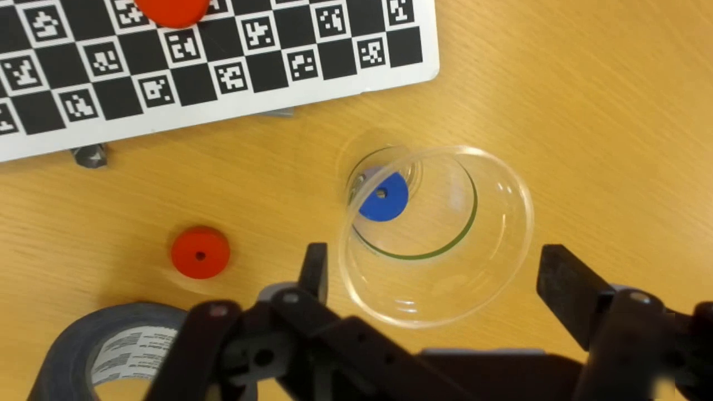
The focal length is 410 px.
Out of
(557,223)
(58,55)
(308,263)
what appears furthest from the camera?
(557,223)

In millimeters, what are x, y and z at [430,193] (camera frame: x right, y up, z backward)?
(53, 7, -297)

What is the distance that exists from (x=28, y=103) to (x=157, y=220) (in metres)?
0.09

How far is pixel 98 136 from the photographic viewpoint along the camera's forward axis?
0.730ft

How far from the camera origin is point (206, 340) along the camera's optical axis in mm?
96

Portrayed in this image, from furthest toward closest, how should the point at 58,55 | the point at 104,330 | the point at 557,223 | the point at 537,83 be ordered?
the point at 557,223
the point at 537,83
the point at 104,330
the point at 58,55

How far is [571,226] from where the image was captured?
333 millimetres

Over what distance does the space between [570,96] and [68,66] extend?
1.011ft

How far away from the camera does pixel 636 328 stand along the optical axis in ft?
0.31

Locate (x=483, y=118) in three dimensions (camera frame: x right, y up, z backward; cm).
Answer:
(8.7, 5.9, -28.3)

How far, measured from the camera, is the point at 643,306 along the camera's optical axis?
0.364 ft

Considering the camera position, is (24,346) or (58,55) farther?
(24,346)

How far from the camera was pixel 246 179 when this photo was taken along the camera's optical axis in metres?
0.27

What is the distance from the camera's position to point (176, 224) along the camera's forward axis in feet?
0.89

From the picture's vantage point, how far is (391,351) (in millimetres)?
87

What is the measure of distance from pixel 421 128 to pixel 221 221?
15.0cm

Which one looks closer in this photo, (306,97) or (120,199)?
(306,97)

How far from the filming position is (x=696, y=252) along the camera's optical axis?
1.213ft

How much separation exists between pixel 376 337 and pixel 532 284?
0.30m

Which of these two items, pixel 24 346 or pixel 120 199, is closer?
pixel 120 199

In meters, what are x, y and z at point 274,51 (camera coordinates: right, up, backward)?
(-0.046, 0.084, -0.225)

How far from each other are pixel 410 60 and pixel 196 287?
212 millimetres

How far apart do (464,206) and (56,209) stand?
0.27m
